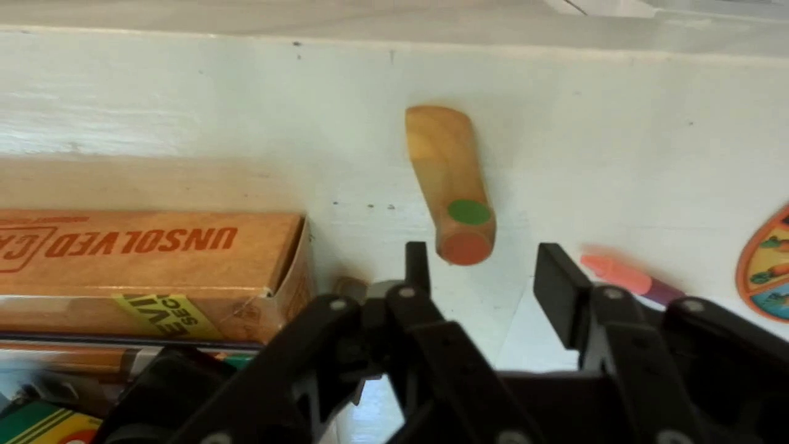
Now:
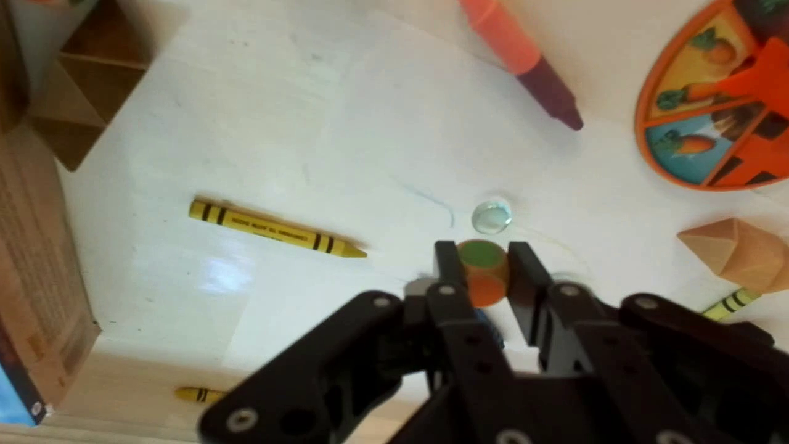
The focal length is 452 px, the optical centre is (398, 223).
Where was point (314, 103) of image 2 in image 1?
[497, 330]
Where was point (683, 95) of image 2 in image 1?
[770, 273]
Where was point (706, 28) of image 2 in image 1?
[769, 237]
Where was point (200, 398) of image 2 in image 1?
out of view
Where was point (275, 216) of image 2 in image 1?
hidden
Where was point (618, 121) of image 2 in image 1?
[725, 296]
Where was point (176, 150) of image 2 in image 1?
hidden
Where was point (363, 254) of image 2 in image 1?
hidden
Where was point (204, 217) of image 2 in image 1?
hidden
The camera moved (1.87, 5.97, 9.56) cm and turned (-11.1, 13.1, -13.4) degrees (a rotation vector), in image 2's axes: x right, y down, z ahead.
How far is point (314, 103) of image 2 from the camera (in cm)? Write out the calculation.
Match in image 1: (497, 330)
Lens distortion: small
Without the rotation = (497, 330) rotated by (11.1, -13.1, 13.4) degrees = (375, 247)
Parallax in y = 247 - 103 = 144 px
Pixels from centre = 247 - 223 = 24 px
Depth = (focal length * move down - pixels from centre * move ahead) / parallax = (452 * 5.97 - 24 * 9.56) / 144 = (2698.44 - 229.44) / 144 = 2469 / 144 = 17.1 cm
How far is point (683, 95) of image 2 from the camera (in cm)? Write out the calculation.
Match in image 1: (770, 273)
Lens distortion: small
Without the rotation = (770, 273) rotated by (11.1, -13.1, 13.4) degrees = (610, 246)
Parallax in y = 246 - 95 = 151 px
Pixels from centre = 246 - 223 = 23 px
Depth = (focal length * move down - pixels from centre * move ahead) / parallax = (452 * 5.97 - 23 * 9.56) / 151 = (2698.44 - 219.88) / 151 = 2478.56 / 151 = 16.4 cm
